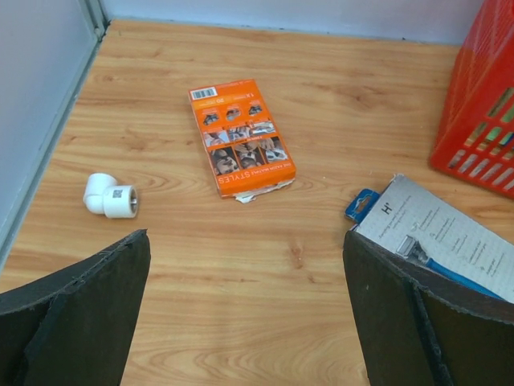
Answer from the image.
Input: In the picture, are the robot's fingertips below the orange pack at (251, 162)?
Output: Yes.
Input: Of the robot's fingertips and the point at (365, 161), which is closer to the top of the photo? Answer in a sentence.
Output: The point at (365, 161) is closer to the top edge than the robot's fingertips.
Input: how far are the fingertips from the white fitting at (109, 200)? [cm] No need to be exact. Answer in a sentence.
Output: The gap is 28 centimeters.
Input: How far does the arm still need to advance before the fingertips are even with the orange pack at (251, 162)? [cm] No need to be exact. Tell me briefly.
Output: 22 centimeters or so.
